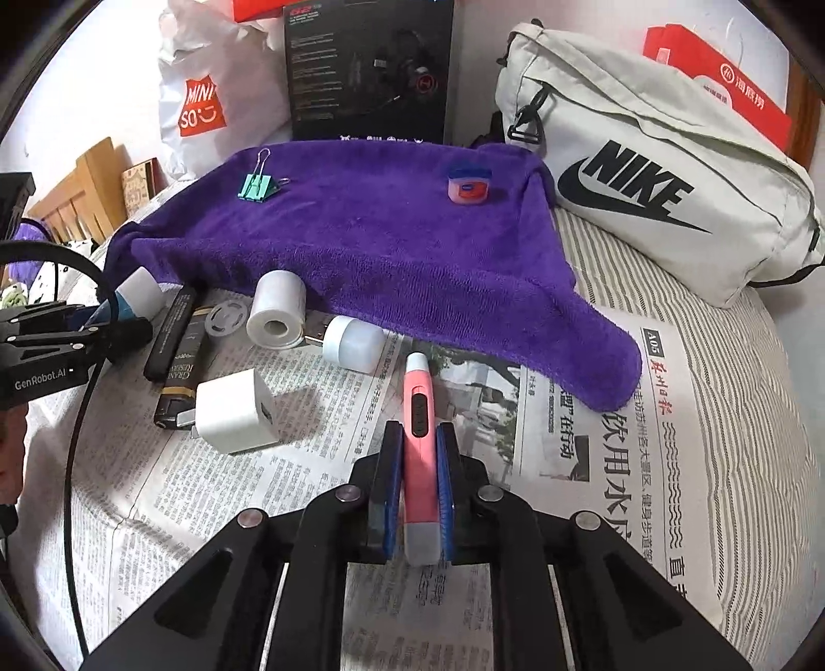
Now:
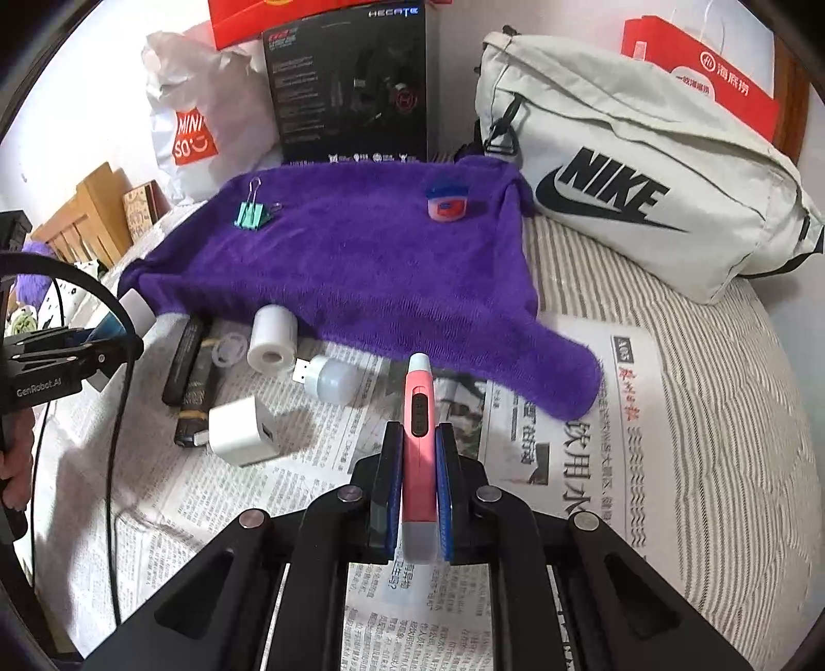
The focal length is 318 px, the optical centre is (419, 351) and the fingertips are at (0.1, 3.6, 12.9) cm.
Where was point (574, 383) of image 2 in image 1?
[614, 370]
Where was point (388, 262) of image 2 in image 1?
[406, 240]
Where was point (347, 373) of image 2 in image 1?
[374, 336]
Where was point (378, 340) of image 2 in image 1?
[400, 316]
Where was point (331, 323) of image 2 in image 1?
[346, 293]
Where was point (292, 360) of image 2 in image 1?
[299, 331]
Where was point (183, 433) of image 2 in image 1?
[164, 413]
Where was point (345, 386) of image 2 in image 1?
[371, 349]
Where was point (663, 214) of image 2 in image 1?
[685, 213]
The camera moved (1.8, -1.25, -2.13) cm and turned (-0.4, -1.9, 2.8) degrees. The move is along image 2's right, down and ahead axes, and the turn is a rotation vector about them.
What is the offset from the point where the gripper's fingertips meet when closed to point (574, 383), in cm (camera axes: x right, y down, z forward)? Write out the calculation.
Match in image 1: (614, 370)
Lens distortion: too large to triangulate
Depth ≈ 14.2 cm
Right of the camera ≈ 7.6 cm
Down from the camera ≈ 1.6 cm
From the fingertips = (right, down, depth) - fingertips = (7.6, 1.6, 14.2) - (0.1, 3.6, 12.9) = (7.5, -2.0, 1.3) cm
Between the fingers? no
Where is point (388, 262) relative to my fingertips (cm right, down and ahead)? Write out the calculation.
Match in image 1: (406, 240)
Lens distortion: too large to triangulate
Depth ≈ 23.1 cm
Right of the camera = (x - centre x) * depth / focal length = (388 - 419) * 23.1 / 318 = -2.3 cm
Down from the camera = (y - centre y) * depth / focal length = (262 - 351) * 23.1 / 318 = -6.5 cm
From the fingertips = (right, down, depth) - fingertips = (-2.3, -6.5, 23.1) - (0.1, 3.6, 12.9) = (-2.4, -10.1, 10.2) cm
Between the fingers? no
